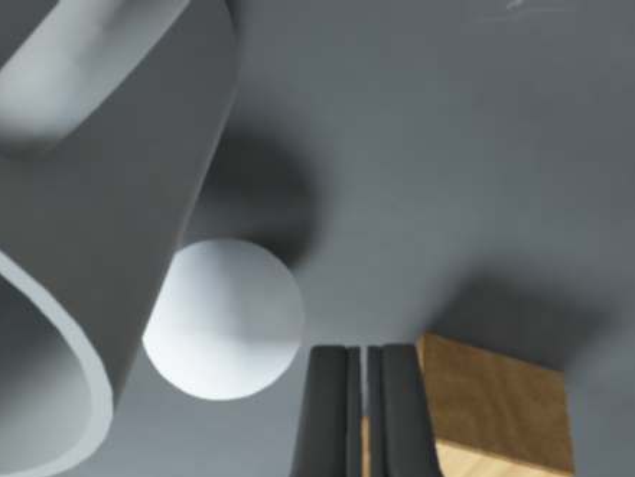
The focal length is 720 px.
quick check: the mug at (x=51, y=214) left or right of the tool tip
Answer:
left
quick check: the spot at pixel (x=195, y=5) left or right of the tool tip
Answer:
left
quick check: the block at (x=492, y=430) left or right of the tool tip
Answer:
right
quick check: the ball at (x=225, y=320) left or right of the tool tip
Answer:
left
